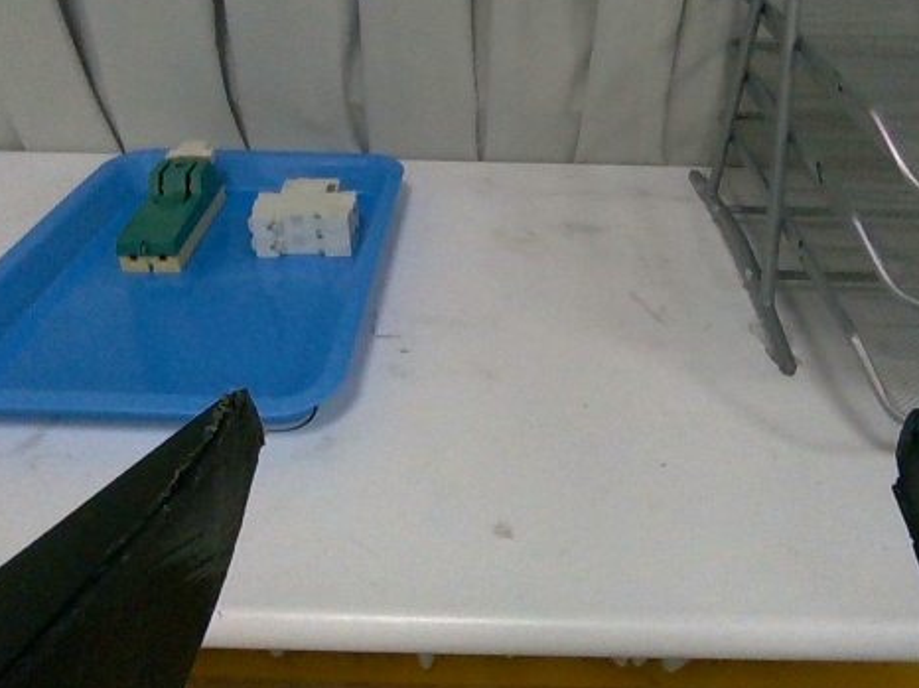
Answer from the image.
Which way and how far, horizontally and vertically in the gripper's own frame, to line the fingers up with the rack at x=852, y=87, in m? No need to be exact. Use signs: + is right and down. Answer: [0.18, 0.07]
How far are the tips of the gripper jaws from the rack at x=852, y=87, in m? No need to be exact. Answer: 0.37
